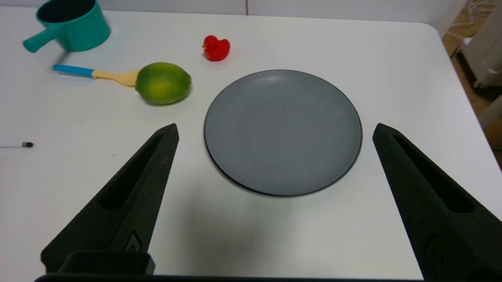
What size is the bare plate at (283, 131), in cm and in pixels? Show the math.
Physical span ~ 22.0 cm
Edges: (204, 133), (361, 133)
Span in the image = 361 - 204 = 157 px
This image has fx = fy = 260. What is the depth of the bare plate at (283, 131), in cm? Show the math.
Distance from the camera = focal length * physical span / span in the image = 260 * 22.0 / 157 = 36.4 cm
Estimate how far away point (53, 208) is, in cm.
32.4
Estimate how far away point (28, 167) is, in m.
0.358
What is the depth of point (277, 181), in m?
0.332
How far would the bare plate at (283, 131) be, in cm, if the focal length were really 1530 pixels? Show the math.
Distance from the camera = focal length * physical span / span in the image = 1530 * 22.0 / 157 = 214.4 cm
